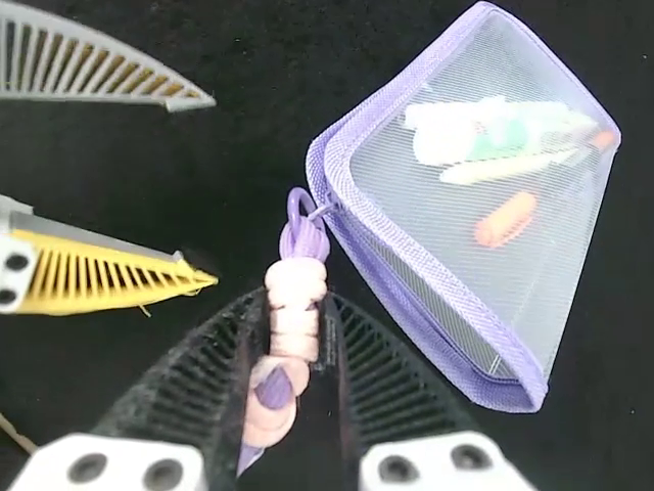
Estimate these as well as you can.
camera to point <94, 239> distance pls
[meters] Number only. 0.13
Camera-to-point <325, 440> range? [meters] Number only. 0.28
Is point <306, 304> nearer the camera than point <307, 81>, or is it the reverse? point <306, 304>
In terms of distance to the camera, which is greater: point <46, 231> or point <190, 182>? point <190, 182>
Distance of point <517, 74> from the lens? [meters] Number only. 0.29
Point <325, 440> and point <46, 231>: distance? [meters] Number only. 0.21
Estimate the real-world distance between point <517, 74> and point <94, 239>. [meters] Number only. 0.26
